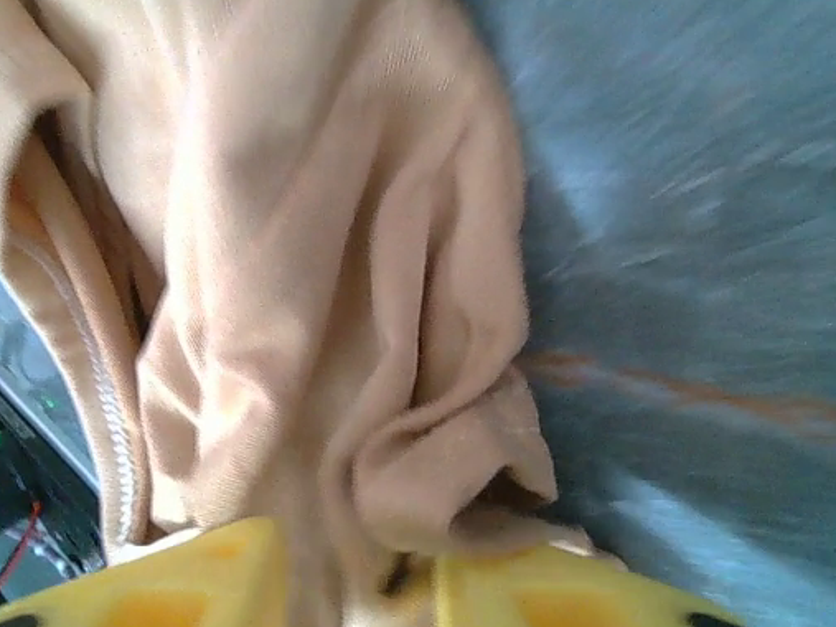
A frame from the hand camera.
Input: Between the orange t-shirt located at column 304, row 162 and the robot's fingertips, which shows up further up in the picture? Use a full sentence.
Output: In the picture, the orange t-shirt located at column 304, row 162 appears further up.
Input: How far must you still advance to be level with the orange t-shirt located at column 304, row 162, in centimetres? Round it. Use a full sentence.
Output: Ignoring sideways offset, the orange t-shirt located at column 304, row 162 is ahead of the fingertips along the gripper's axis by 2 centimetres.
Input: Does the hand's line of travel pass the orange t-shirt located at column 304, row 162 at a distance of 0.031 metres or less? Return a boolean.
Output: false
